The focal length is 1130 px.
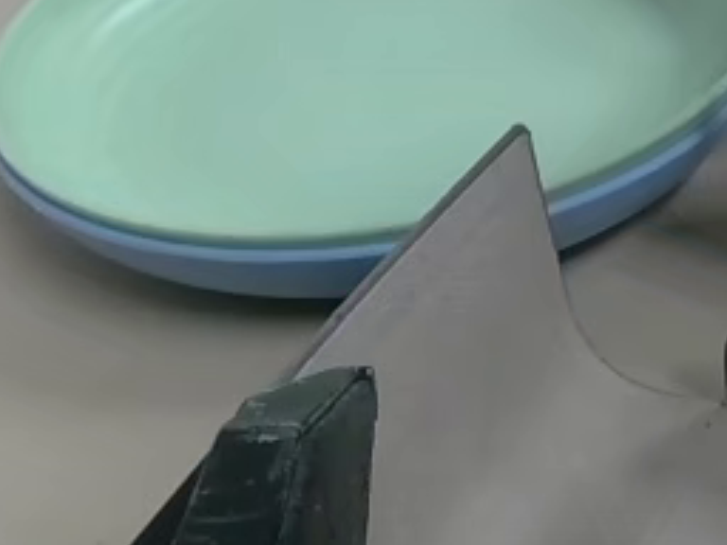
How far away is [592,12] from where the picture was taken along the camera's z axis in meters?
0.299

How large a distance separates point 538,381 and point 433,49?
0.453 feet

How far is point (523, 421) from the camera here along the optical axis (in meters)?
0.186

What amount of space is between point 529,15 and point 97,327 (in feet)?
0.479

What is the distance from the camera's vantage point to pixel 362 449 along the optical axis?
104mm

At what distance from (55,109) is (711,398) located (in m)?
0.174

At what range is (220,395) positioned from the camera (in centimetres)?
21.6

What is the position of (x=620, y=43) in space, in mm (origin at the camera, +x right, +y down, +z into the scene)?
(66, -59, 282)

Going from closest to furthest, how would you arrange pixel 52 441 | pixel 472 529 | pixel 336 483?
1. pixel 336 483
2. pixel 472 529
3. pixel 52 441

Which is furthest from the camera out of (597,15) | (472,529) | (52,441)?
(597,15)

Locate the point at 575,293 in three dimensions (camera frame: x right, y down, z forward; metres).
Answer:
(0.041, 0.004, 0.214)

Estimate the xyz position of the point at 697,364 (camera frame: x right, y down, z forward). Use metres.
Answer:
(0.059, 0.017, 0.193)

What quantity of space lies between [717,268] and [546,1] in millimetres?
124

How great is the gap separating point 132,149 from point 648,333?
137 millimetres

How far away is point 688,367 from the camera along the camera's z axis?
19.3cm

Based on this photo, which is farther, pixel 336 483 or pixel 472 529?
pixel 472 529

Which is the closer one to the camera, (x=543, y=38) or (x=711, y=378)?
(x=711, y=378)

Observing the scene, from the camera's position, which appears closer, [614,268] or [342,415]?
[342,415]

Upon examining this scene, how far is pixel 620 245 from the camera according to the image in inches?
8.82

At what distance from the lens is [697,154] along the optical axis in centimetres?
21.6

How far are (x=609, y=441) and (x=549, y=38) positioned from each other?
14.4cm

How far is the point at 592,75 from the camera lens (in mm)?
275

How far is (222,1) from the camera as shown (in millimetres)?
334
